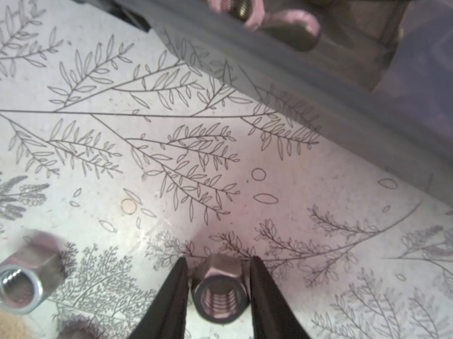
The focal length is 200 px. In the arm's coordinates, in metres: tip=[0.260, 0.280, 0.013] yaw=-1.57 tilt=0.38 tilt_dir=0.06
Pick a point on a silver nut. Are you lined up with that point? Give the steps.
Silver nut: pixel (219, 293)
Where the gripper would land: (219, 271)
Error right in the picture ≈ 0.000 m
Error up in the picture ≈ -0.011 m
Picture right, in the arm's axes = (cos(yaw), sin(yaw)) = (cos(-1.57), sin(-1.57)) = (0.001, -1.000)
Picture up, in the arm's axes = (-sin(yaw), cos(yaw)) = (1.000, 0.001)
Move = error right · picture right + error up · picture up = 0.000 · (0.001, -1.000) + (-0.011) · (1.000, 0.001) = (-0.011, 0.000) m
Target = tip + move = (0.260, 0.280) + (-0.011, 0.000) = (0.249, 0.280) m
Length of the move = √((-0.011)² + 0.000²) = 0.011 m
Lined up (within 0.02 m)? 0.011 < 0.02, so yes
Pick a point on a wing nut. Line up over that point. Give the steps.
Wing nut: pixel (245, 3)
Where the gripper would land: (219, 271)
Error right in the picture ≈ 0.008 m
Error up in the picture ≈ 0.103 m
Picture right, in the arm's axes = (cos(yaw), sin(yaw)) = (cos(-1.57), sin(-1.57)) = (0.001, -1.000)
Picture up, in the arm's axes = (-sin(yaw), cos(yaw)) = (1.000, 0.001)
Move = error right · picture right + error up · picture up = 0.008 · (0.001, -1.000) + 0.103 · (1.000, 0.001) = (0.103, -0.008) m
Target = tip + move = (0.260, 0.280) + (0.103, -0.008) = (0.363, 0.272) m
Length of the move = √(0.103² + (-0.008)²) = 0.103 m
Lined up before the move (within 0.02 m)? 0.103 ≥ 0.02, so no
